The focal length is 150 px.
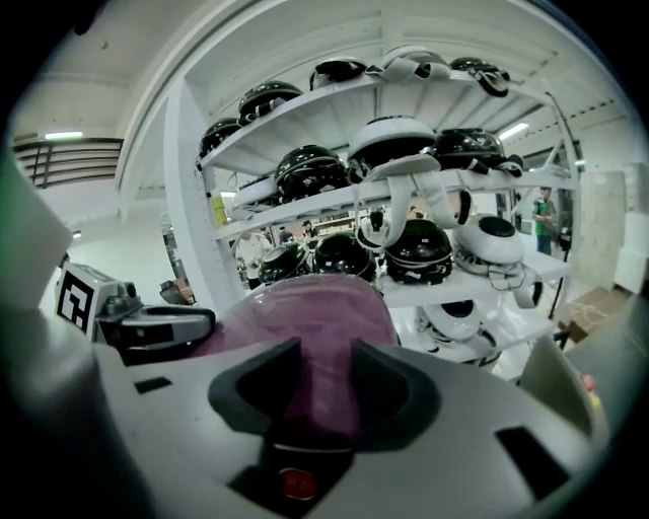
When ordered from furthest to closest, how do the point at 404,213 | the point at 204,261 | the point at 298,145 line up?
the point at 298,145, the point at 204,261, the point at 404,213

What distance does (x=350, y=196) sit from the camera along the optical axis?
1.594 feet

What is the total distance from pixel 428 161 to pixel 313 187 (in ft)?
1.289

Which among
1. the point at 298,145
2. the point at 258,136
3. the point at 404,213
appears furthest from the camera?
the point at 298,145

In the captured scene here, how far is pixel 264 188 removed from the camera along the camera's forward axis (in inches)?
25.50

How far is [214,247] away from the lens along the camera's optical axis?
741mm

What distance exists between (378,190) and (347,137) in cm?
64.6

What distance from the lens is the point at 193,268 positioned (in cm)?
70.5

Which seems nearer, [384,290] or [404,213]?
[404,213]

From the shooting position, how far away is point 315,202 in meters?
0.526

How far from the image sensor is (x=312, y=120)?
0.568 m

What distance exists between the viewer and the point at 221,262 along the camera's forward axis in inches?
30.12

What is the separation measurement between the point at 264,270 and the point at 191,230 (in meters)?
0.464

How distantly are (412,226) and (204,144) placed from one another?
1.091 metres

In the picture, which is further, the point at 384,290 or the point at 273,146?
the point at 273,146

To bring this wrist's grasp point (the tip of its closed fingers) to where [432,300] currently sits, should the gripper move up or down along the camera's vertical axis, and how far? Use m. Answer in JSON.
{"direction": "down", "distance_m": 0.096}

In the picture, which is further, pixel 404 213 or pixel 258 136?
pixel 258 136

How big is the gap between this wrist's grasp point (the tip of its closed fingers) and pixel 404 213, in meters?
0.456

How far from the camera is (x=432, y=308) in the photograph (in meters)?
0.686

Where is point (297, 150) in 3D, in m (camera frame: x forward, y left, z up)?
(0.538, 0.114, 0.453)

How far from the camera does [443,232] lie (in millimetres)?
549

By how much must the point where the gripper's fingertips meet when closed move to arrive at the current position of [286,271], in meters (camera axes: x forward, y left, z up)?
(0.774, 0.222, -0.003)

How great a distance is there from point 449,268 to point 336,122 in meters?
0.876

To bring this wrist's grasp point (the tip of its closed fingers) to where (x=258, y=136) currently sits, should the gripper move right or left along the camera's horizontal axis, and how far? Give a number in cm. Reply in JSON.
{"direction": "left", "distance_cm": 31.5}

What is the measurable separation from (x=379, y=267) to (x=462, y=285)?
0.419 metres

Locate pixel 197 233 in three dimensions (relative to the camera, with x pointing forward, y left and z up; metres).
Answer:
(0.671, 0.685, 0.150)

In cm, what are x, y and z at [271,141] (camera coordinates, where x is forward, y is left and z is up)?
(66.7, 28.9, 64.1)
